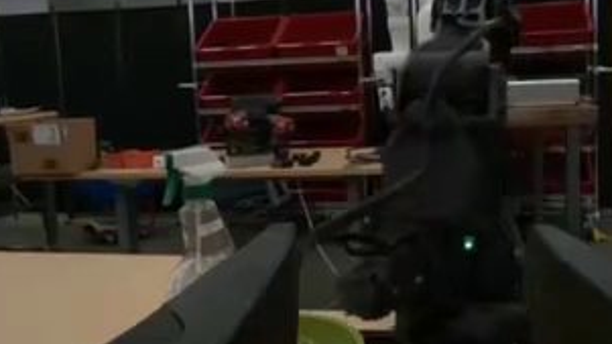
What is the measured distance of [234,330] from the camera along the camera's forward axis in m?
0.070

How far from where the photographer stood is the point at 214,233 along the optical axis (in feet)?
2.489

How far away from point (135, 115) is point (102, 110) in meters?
0.250

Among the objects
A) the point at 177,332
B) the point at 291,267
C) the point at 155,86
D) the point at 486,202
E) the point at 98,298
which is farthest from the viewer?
the point at 155,86

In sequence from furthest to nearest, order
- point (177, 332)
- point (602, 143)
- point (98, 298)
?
point (602, 143) > point (98, 298) > point (177, 332)

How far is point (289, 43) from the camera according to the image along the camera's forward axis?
4125 millimetres

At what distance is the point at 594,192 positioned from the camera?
3455 mm

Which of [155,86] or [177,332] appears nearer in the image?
[177,332]

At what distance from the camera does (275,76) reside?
418.2 centimetres

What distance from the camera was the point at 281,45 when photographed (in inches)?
161.76

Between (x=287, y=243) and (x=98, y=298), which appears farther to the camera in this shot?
(x=98, y=298)

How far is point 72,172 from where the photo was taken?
313.3cm

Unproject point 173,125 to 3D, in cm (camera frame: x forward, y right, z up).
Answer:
(475.2, -92.0, 33.6)

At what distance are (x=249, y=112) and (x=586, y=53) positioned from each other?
1845mm

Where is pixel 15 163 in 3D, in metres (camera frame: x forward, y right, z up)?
(3.209, -1.349, 0.042)

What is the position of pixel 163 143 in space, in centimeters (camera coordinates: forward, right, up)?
(475.7, -99.0, 20.6)

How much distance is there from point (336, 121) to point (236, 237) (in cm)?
87.0

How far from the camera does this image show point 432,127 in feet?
1.357

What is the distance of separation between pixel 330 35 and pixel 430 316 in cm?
376.4

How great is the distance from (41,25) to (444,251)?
16.787 ft

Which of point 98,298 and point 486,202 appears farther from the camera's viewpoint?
point 98,298

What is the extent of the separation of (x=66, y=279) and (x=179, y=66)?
3812 millimetres

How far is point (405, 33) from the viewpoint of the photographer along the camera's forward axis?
2.665 metres
